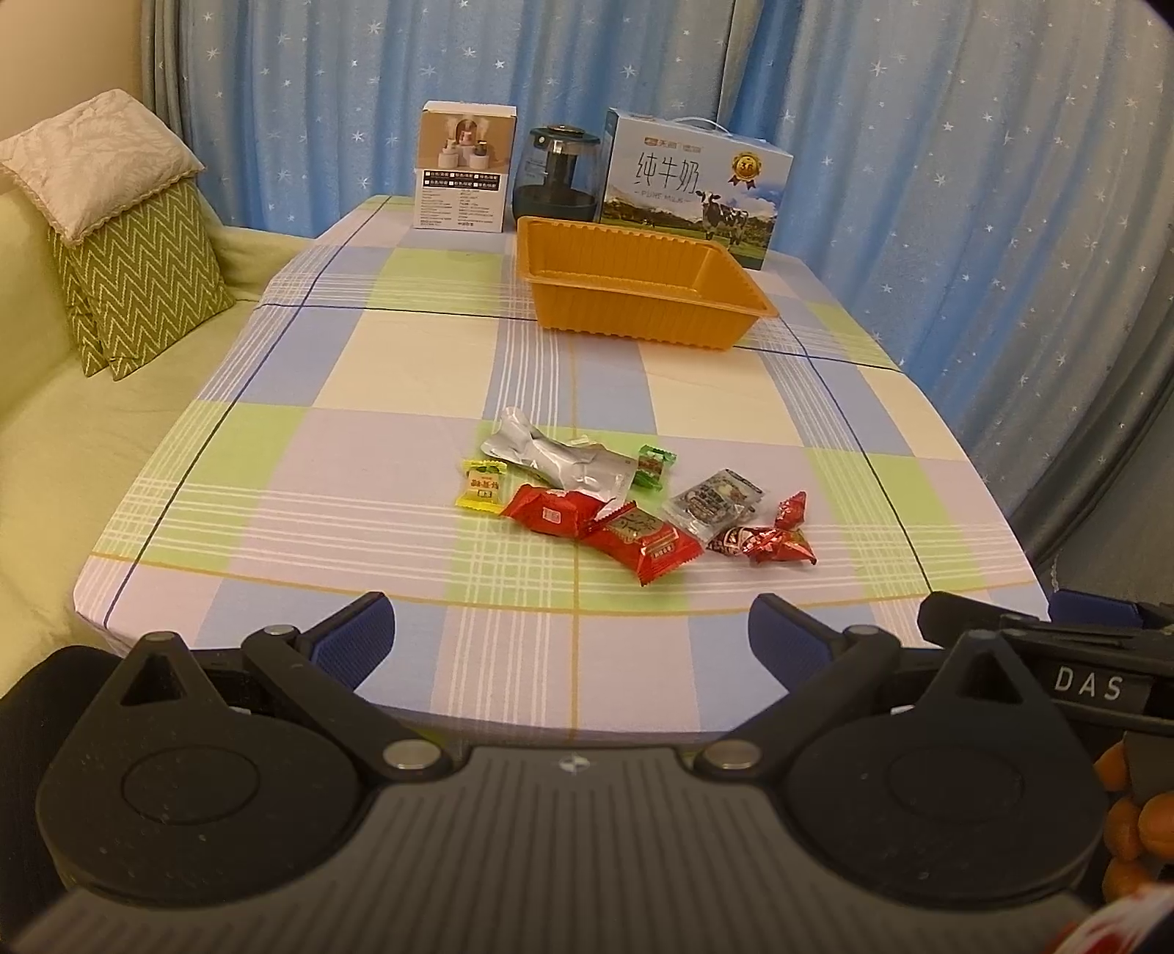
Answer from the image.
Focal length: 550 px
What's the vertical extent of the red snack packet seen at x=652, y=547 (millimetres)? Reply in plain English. I'd say 36 millimeters.
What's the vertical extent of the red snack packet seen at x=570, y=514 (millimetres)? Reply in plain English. It stands 30 millimeters high.
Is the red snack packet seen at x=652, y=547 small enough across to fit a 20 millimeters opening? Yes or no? No
